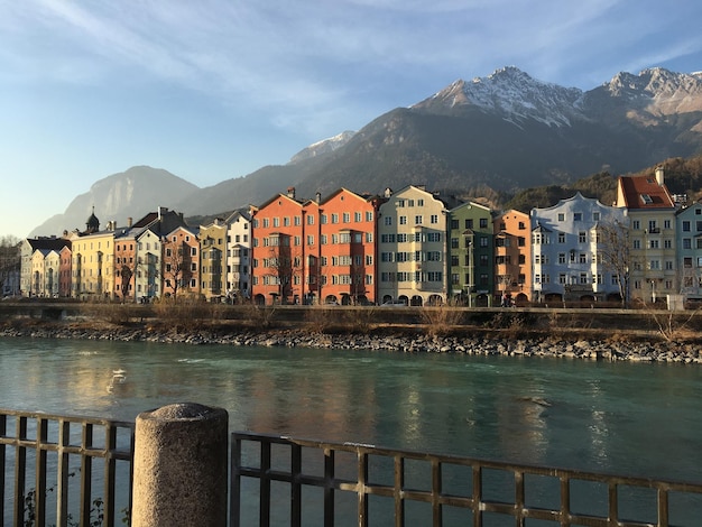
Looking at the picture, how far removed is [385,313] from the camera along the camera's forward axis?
54.7 m

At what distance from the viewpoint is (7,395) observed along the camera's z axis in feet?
81.3

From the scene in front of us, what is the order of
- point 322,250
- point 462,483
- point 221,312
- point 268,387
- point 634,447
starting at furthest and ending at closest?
point 322,250, point 221,312, point 268,387, point 634,447, point 462,483

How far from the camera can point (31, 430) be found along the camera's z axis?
58.0 ft

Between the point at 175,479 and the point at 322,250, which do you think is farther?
the point at 322,250

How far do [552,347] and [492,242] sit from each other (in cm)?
2757

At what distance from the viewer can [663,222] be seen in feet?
212

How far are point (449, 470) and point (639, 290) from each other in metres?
58.7

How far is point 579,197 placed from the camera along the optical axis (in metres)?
67.6

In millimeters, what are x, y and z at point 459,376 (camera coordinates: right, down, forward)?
(5932, 6178, 31594)

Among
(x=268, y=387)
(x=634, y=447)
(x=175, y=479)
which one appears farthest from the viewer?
(x=268, y=387)

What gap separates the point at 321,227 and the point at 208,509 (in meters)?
72.5

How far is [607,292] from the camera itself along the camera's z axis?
65125 millimetres

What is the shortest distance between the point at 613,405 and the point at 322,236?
56.0 m

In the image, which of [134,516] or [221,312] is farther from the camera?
[221,312]

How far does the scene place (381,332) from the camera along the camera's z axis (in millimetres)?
52469

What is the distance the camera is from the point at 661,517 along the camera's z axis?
13.3 feet

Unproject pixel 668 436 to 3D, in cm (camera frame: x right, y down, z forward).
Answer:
(978, 533, 1773)

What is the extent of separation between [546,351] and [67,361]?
109 ft

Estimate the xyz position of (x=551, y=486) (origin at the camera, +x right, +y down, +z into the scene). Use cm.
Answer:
(440, 489, 1267)

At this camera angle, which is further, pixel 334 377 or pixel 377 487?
pixel 334 377

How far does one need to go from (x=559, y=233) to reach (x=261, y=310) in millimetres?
35706

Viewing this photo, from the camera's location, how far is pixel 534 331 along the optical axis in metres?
47.9
